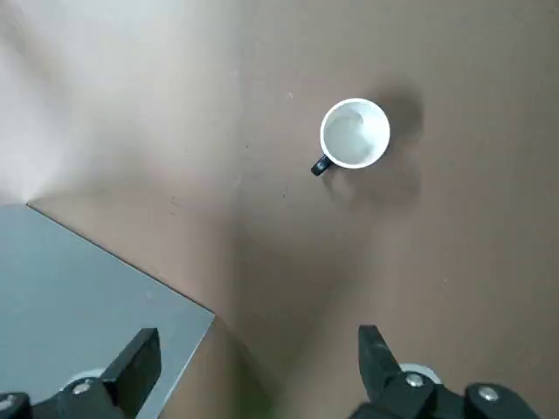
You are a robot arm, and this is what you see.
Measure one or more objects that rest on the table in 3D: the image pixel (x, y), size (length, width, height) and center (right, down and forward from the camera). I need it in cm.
- white mug: [355, 133], [11.3, 9.6, 7.4], [10.8, -10.2, 51.3] cm

